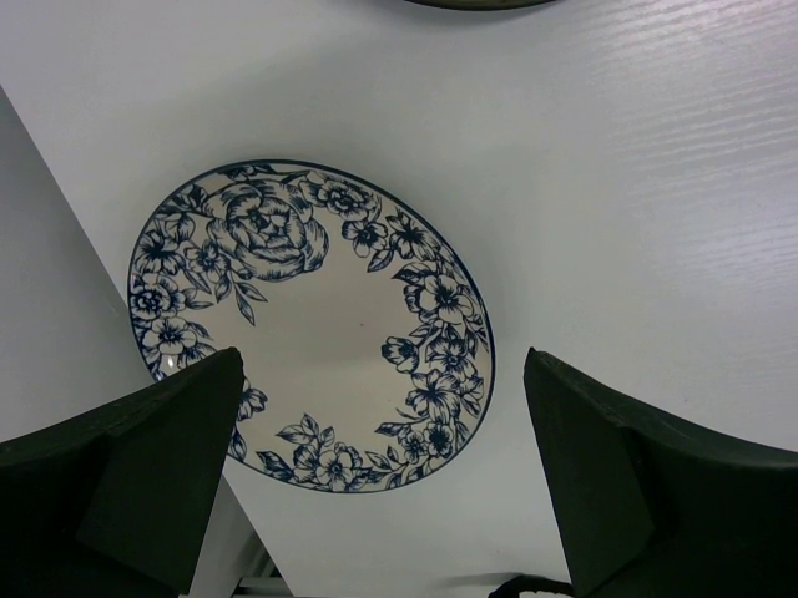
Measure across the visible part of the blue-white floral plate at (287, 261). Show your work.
Physical span ≈ 21.1 cm
Edge pixels: (183, 187), (446, 462)
Span in pixels = √((446 − 183)² + (462 − 187)²) = 381 px
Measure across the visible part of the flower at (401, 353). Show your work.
Physical span ≈ 2.3 cm
Edge pixels: (386, 340), (416, 366)
Span in pixels = √((416 − 386)² + (366 − 340)²) = 40 px
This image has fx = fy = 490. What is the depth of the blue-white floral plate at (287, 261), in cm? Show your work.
Depth = focal length × physical span ÷ span in pixels = 490 × 21.1 ÷ 381 = 27.1 cm
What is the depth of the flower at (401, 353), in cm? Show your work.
Depth = focal length × physical span ÷ span in pixels = 490 × 2.3 ÷ 40 = 28.2 cm
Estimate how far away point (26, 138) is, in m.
0.296
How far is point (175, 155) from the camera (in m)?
0.265
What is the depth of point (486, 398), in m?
0.263
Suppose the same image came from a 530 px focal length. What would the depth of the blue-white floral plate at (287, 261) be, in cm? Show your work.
Depth = focal length × physical span ÷ span in pixels = 530 × 21.1 ÷ 381 = 29.4 cm
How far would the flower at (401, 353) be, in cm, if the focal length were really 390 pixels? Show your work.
Depth = focal length × physical span ÷ span in pixels = 390 × 2.3 ÷ 40 = 22.4 cm
